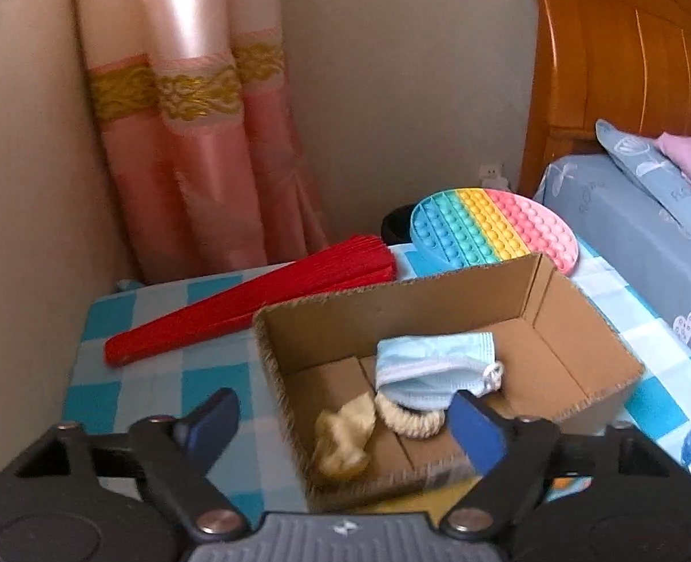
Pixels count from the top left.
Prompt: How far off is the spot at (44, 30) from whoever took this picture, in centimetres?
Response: It's 28.3 cm away.

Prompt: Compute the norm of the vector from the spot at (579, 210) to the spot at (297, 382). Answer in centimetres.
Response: It's about 86.7 cm.

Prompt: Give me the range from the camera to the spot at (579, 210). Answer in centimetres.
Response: About 89.2 cm.

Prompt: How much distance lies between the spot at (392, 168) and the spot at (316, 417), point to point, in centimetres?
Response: I'd say 94.8 cm.

